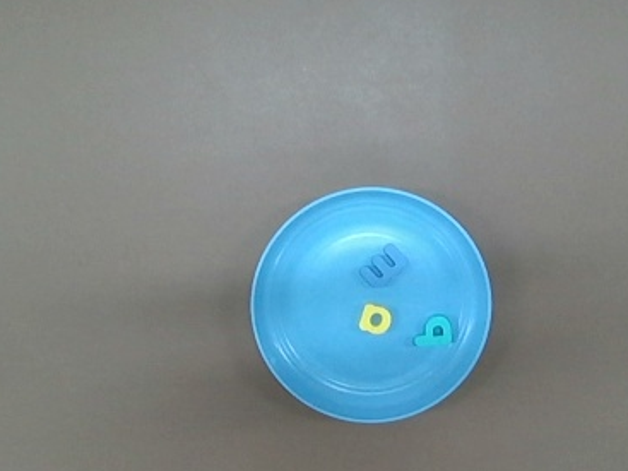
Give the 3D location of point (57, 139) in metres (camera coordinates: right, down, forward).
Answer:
(-0.216, -0.080, 0.567)

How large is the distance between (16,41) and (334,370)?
38.2 centimetres

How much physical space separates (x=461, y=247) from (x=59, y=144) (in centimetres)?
34.7

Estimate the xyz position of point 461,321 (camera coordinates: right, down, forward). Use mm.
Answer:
(123, 72, 551)

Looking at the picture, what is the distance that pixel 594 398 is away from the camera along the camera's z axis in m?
0.564

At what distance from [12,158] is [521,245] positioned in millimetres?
436

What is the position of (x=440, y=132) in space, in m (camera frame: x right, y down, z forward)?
(0.105, -0.084, 0.551)

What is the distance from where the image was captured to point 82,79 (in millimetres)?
561

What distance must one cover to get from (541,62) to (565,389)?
0.910 ft

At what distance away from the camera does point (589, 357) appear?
0.561 meters

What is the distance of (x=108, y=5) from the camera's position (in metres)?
0.554

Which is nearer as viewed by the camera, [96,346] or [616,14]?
[616,14]

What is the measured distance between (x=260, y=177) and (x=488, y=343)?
0.789ft

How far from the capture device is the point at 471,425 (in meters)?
0.572

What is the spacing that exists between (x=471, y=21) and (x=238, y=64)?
0.630 feet

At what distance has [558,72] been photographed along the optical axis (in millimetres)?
541

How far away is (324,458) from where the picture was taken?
0.581 meters

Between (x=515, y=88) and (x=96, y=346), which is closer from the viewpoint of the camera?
(x=515, y=88)

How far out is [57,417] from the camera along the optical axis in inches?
23.26

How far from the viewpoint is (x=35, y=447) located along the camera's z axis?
0.595 m
